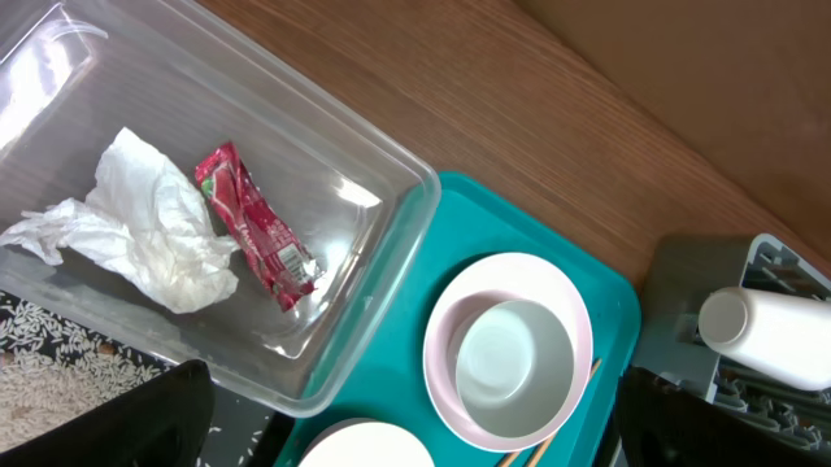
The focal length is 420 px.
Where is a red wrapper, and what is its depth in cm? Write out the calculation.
Pixel: (281, 261)
Edges: (207, 158), (304, 294)
Size in pixels = √((304 − 207)² + (294 − 158)²) = 167 px
True size ≈ 12.9 cm
Distance = focal length × true size ÷ size in pixels = 420 × 12.9 ÷ 167 = 32.4 cm
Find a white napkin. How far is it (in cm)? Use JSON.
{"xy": [139, 228], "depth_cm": 28.6}
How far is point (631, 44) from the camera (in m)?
0.437
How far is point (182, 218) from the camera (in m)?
0.307
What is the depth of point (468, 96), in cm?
42.5
